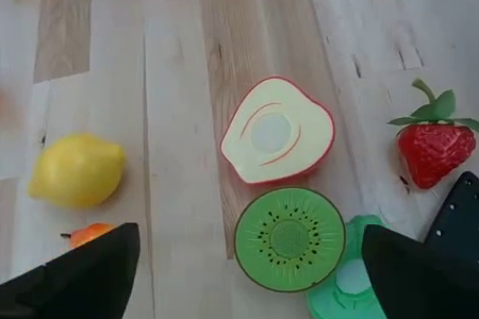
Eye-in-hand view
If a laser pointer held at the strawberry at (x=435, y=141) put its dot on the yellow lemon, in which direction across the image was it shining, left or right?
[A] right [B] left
B
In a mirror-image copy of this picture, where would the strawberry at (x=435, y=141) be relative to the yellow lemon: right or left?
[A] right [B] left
B
